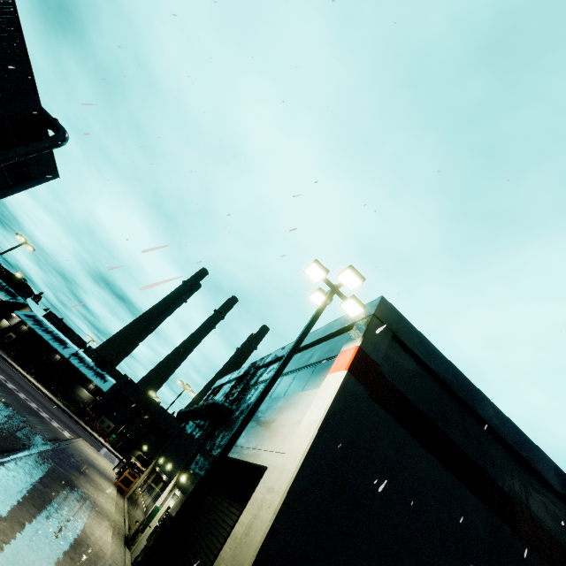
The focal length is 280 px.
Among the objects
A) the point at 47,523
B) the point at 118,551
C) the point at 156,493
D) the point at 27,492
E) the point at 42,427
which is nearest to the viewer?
the point at 47,523

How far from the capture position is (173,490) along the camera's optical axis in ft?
44.9

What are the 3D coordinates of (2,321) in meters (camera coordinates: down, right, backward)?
(7.64, -55.75, -56.19)

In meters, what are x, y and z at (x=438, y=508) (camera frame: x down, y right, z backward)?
(6.48, 4.45, -8.12)

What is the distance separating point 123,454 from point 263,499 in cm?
5353

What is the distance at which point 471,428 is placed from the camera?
33.0ft

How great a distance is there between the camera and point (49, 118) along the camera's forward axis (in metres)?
24.5

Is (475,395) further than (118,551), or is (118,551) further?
(118,551)

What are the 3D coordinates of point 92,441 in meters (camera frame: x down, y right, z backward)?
(21.23, -25.49, -37.84)

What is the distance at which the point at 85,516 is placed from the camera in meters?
11.5

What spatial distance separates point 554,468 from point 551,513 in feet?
5.07

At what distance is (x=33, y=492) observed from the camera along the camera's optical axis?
9766 millimetres

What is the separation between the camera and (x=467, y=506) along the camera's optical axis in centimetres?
861

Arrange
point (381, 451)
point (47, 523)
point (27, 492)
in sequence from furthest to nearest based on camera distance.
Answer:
point (27, 492), point (47, 523), point (381, 451)

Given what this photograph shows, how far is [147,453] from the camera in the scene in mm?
48688

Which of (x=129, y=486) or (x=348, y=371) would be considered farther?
(x=129, y=486)

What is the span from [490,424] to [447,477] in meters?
2.93

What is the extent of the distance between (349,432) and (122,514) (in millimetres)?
17655

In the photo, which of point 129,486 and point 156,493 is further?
point 129,486

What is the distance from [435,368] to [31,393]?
43055 millimetres

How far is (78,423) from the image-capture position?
4284cm

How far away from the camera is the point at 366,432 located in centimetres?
810

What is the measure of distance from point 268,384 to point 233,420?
8.66 m
